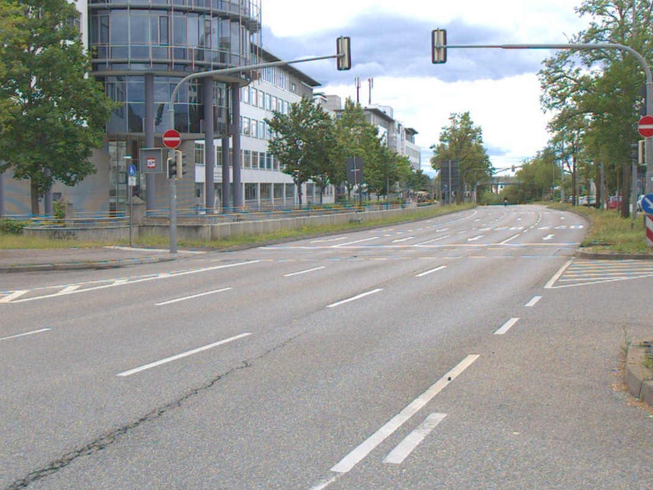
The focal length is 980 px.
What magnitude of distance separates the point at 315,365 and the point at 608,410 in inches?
124

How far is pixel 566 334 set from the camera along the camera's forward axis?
11644 mm

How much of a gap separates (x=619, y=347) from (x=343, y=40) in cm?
2118

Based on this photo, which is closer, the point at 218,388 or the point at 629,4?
the point at 218,388

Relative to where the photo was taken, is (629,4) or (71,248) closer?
(71,248)

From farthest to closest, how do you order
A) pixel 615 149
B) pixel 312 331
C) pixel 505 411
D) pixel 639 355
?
pixel 615 149
pixel 312 331
pixel 639 355
pixel 505 411

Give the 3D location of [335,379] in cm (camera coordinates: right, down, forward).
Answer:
(8, 116, 897)

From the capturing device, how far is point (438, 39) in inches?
1159

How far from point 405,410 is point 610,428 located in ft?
5.00

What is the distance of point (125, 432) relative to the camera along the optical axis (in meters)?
7.08

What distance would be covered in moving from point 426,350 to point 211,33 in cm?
5861

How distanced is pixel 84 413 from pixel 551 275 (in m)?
14.3

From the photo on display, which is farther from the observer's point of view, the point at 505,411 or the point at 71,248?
the point at 71,248

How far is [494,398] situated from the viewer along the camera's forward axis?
797cm

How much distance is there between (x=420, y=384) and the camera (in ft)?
28.8

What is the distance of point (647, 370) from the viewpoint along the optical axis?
786 centimetres

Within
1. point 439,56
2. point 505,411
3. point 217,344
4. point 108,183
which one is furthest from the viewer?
point 108,183

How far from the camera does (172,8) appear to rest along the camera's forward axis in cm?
6486

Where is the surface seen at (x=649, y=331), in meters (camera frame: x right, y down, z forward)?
(3.78, 0.96, 11.71)

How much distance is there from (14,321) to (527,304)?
304 inches

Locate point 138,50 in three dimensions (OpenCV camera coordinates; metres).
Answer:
(-12.71, -12.47, 65.13)

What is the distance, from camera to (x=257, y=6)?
71304mm

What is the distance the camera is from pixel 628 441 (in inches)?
259
